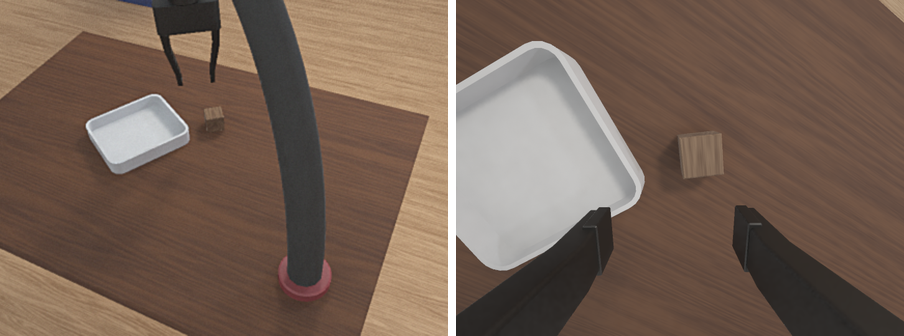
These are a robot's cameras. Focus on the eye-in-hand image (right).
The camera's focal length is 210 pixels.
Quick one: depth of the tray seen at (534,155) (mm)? approximately 221mm
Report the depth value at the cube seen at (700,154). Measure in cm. approximately 19.3cm
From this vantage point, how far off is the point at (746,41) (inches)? approximately 8.2in
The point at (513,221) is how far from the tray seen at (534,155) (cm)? approximately 8.5cm
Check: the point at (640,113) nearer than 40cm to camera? yes
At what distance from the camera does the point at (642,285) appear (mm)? approximately 272mm
